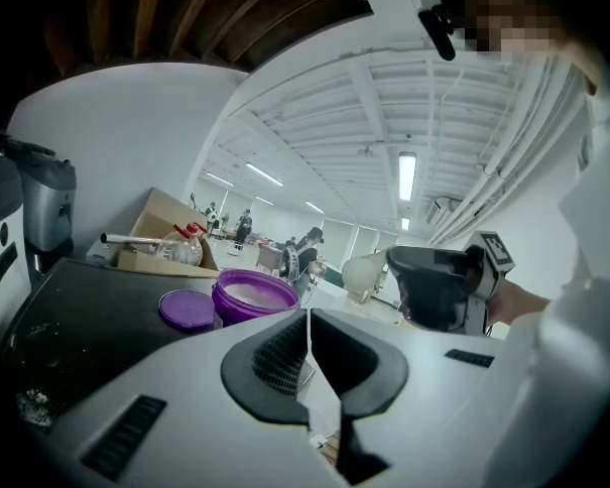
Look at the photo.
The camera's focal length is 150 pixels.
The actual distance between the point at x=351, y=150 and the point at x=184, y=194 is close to 2.3 m.
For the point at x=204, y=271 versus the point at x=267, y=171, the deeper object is the point at x=267, y=171.
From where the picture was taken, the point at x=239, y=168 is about 4.1 m away.
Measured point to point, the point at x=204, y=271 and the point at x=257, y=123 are 2.3 m apart.
